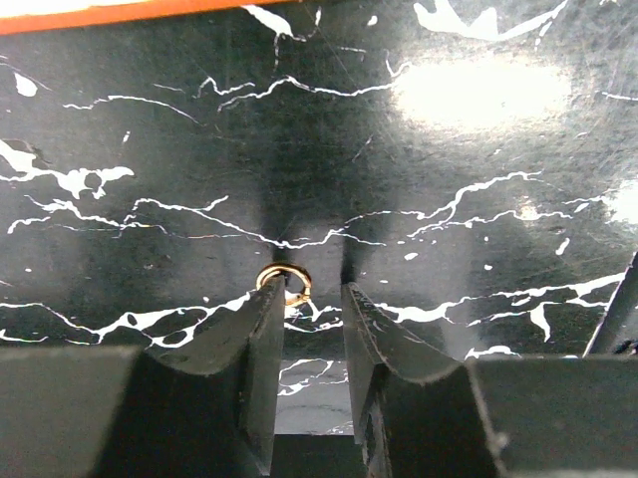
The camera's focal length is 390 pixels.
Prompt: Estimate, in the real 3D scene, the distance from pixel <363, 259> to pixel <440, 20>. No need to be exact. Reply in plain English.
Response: About 3 inches, straight-line.

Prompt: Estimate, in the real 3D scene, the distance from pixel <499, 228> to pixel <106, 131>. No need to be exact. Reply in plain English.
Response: About 5 inches, straight-line.

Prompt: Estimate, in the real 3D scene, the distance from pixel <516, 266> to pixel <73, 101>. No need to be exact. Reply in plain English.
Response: About 6 inches, straight-line.

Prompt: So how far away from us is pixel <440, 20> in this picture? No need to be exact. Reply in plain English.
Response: It's about 4 inches away.

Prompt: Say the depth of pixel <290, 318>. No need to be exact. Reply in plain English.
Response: It's 6 inches away.

